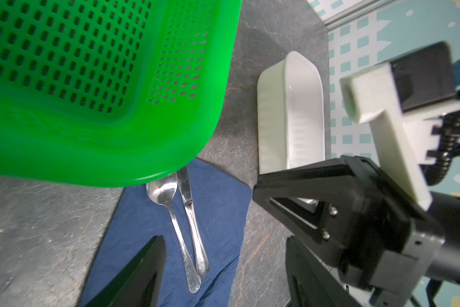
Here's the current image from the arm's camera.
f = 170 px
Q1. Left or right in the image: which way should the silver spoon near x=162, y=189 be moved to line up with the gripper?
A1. Right

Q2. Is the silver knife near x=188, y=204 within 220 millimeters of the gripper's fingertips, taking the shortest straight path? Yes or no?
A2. Yes

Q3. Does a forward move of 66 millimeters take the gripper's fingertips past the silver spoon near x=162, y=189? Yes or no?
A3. No

